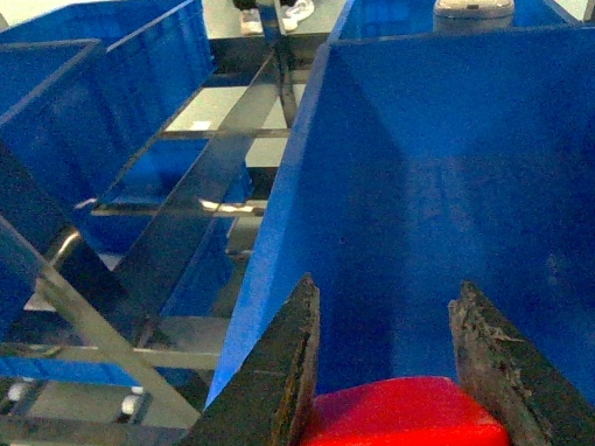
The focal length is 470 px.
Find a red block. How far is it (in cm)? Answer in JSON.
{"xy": [418, 416], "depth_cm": 7.5}
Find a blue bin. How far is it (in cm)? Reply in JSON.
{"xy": [524, 164], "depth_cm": 61.8}
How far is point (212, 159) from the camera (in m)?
0.660
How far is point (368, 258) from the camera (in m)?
0.515
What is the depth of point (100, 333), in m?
0.429
